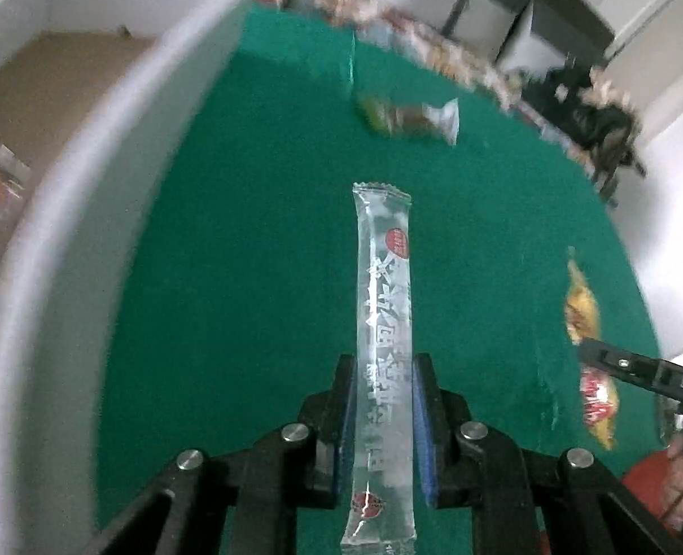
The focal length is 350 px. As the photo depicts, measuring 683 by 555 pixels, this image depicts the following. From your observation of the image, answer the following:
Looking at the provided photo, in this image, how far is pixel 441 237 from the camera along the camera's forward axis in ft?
1.079

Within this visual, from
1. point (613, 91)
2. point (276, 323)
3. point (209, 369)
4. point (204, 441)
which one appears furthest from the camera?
point (613, 91)

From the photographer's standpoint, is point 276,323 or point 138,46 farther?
point 138,46

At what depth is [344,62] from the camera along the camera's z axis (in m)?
0.434

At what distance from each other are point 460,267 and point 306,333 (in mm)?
173

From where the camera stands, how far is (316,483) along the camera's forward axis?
0.220 ft

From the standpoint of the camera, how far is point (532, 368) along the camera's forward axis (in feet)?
0.963

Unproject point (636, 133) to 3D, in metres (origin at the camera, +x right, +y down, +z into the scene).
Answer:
(1.264, -0.639, 0.999)

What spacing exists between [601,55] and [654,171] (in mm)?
1080

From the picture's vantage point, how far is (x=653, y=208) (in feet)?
5.103

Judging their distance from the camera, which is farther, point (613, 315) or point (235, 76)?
point (613, 315)

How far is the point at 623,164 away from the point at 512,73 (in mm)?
635

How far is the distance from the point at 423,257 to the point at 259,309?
15.7cm

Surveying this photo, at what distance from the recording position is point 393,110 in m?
0.383

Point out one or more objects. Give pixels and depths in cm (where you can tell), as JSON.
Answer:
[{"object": "white box", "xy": [113, 160], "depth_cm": 13.2}, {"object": "clear stick pack", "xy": [382, 340]}, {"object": "green desk", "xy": [266, 227], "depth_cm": 25.3}]

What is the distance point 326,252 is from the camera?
0.264m

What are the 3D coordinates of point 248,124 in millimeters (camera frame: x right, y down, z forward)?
(-91, -143, 298)

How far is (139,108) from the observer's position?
14.1 cm
